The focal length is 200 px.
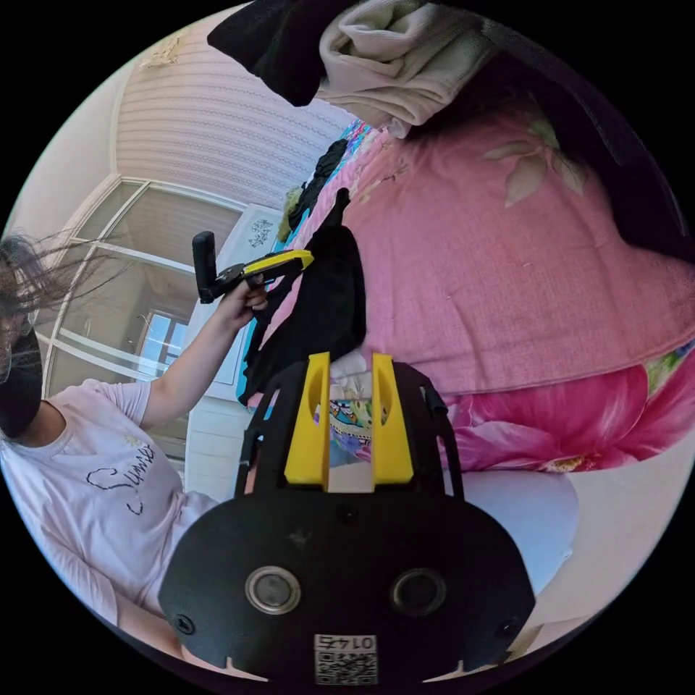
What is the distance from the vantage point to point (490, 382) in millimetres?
120

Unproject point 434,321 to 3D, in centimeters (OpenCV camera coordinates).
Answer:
(6.9, -2.9, 15.8)

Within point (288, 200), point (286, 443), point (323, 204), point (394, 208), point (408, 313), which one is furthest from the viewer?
point (288, 200)

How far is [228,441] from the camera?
150.3 centimetres

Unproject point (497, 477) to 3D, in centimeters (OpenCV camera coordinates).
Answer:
(13.5, 10.9, 13.7)

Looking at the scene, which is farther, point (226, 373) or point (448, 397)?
point (226, 373)

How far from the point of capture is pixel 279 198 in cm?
185.3

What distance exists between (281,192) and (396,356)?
256.7 cm

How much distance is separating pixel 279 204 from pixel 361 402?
2.638 metres

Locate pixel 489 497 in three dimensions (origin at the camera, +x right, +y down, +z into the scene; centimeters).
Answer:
(12.5, 12.6, 13.1)

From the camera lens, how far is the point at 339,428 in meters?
0.318

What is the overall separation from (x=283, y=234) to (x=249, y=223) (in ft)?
2.707

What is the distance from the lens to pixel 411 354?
176 mm

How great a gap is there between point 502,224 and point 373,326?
0.519 ft

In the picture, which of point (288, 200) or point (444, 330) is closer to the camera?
point (444, 330)

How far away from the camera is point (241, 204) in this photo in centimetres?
184.8

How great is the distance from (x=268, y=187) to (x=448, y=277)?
2569mm

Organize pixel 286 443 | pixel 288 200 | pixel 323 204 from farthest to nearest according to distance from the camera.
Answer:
pixel 288 200, pixel 323 204, pixel 286 443

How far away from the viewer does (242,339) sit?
64.25 inches

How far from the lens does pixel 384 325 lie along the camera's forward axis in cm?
20.7

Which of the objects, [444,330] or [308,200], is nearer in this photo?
[444,330]

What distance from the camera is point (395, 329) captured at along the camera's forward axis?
0.192 metres
